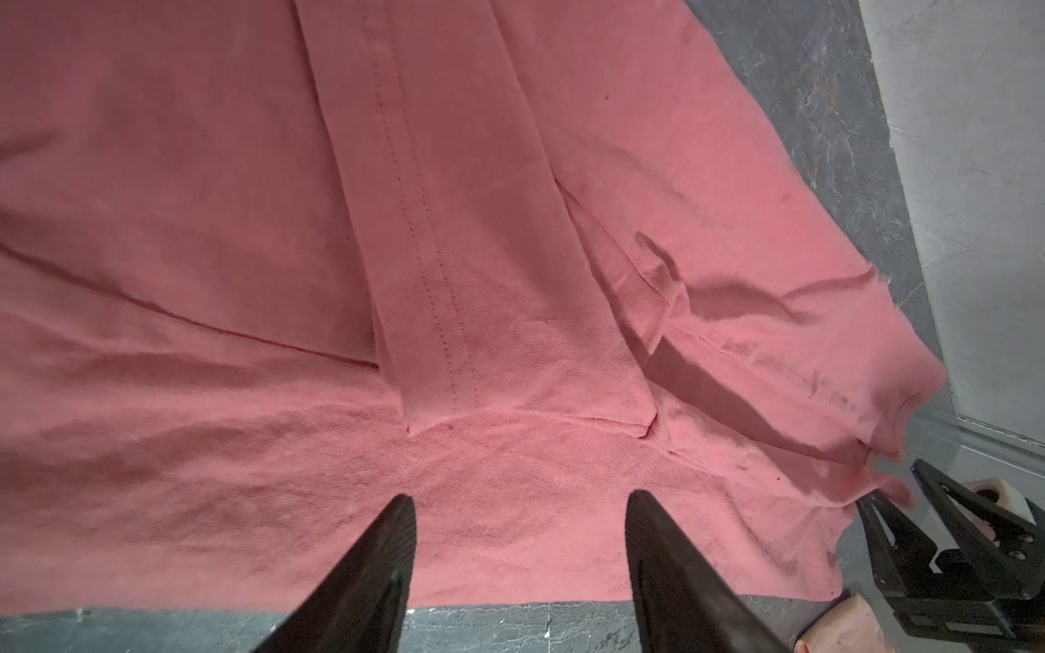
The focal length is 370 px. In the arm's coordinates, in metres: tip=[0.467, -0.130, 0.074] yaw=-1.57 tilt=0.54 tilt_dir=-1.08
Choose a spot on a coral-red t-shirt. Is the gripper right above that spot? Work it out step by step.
Coral-red t-shirt: pixel (226, 226)
Spot straight below the gripper: (455, 428)
Gap right in the picture ≈ -0.059 m
Gap up in the picture ≈ 0.070 m
Picture right, in the arm's axes = (cos(yaw), sin(yaw)) = (cos(-1.57), sin(-1.57)) = (0.001, -1.000)
Picture up, in the arm's axes = (-sin(yaw), cos(yaw)) = (1.000, 0.001)
Move = gap right × picture right + gap up × picture up = -0.059 × (0.001, -1.000) + 0.070 × (1.000, 0.001) = (0.070, 0.059) m
Goal = tip + move = (0.467, -0.130) + (0.070, 0.059) = (0.537, -0.071) m
Distance to move = √(0.070² + 0.059²) = 0.092 m
Lined up (within 0.02 m)? 0.092 ≥ 0.02, so no
